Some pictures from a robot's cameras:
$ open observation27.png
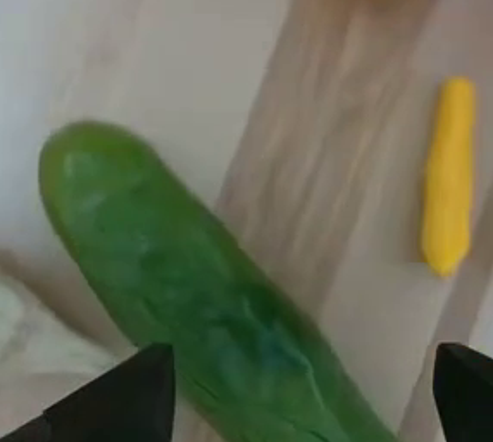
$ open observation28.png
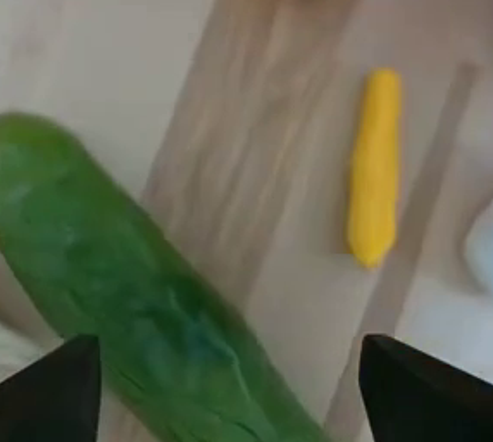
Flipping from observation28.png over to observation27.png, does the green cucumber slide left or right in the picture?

right

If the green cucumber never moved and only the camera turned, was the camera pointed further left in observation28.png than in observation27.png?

no

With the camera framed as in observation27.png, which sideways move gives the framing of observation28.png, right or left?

right

